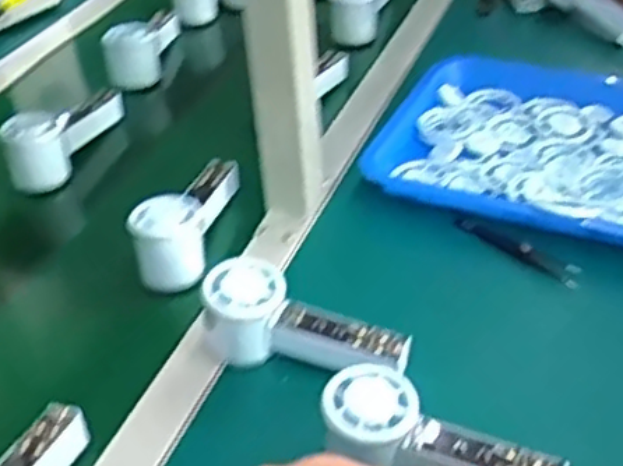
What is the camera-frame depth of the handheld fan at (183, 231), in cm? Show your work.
Edge pixels: (215, 158), (159, 293)
Physical span across the view ≈ 12.6 cm
Span in pixels = √((215 − 159)² + (293 − 158)²) = 146 px
Focal length ≈ 860 px
Depth = focal length × physical span / span in pixels = 860 × 12.6 / 146 = 74.2 cm
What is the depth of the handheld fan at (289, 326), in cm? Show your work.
Edge pixels: (204, 332), (411, 339)
Physical span across the view ≈ 14.9 cm
Span in pixels = √((411 − 204)² + (339 − 332)²) = 207 px
Depth = focal length × physical span / span in pixels = 860 × 14.9 / 207 = 61.9 cm
